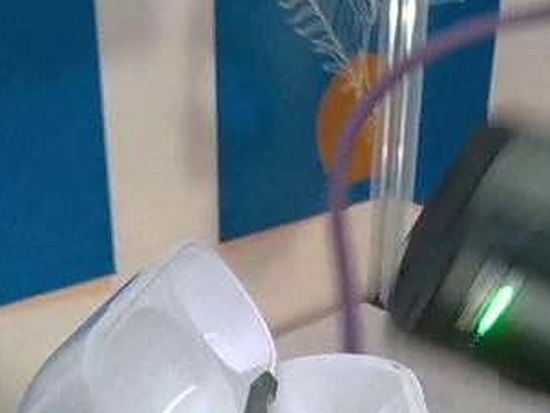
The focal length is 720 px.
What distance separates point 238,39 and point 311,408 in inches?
27.29

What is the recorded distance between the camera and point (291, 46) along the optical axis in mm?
798

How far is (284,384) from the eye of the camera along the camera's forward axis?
8.6cm

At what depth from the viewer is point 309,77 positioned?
0.825m

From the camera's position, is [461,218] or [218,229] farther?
[218,229]

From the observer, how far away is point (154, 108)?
2.296ft

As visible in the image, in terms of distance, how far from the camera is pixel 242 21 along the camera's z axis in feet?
2.439

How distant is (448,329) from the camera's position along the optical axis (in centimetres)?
17.5

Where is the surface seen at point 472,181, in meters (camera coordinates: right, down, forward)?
(0.050, -0.006, 0.178)

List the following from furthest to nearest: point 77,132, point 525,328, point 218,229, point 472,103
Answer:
point 472,103, point 218,229, point 77,132, point 525,328

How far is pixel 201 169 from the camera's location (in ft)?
2.470

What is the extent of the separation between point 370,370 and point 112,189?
0.625 metres

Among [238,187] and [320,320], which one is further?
[320,320]

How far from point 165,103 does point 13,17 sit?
158 millimetres

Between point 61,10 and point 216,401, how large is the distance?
60.1 centimetres

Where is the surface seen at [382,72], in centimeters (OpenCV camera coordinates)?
(13.7, -16.9, 91.2)

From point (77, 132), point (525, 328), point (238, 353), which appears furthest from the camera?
point (77, 132)

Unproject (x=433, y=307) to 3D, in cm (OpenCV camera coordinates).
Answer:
(4.0, 2.5, 17.5)

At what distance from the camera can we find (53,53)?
0.624 meters

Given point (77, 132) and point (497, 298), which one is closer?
point (497, 298)

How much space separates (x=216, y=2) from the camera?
0.719m

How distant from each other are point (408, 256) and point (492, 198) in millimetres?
39

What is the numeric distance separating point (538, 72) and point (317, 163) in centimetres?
27.3
